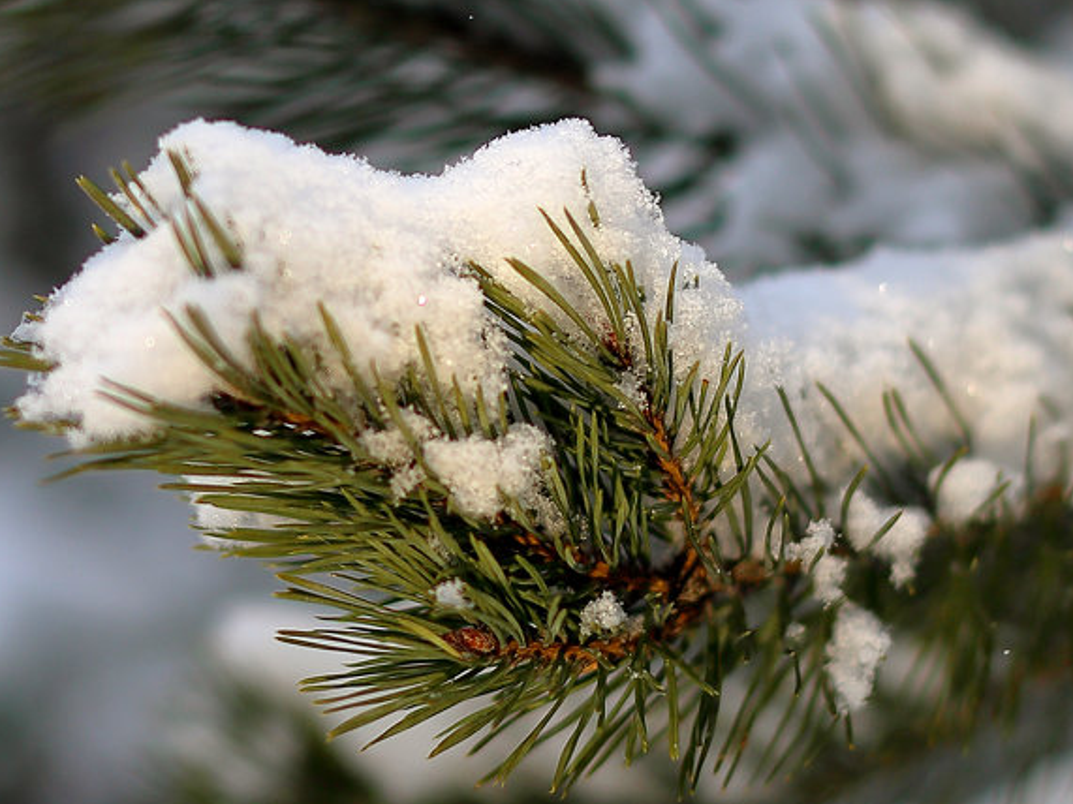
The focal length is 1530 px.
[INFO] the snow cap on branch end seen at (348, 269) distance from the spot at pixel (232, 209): 1.5 cm
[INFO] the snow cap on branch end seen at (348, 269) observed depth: 18.3 cm
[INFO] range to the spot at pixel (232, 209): 18.0 cm
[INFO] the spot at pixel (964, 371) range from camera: 27.0 cm
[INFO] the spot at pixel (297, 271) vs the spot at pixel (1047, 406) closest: the spot at pixel (297, 271)
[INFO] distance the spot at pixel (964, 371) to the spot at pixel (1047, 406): 1.7 cm
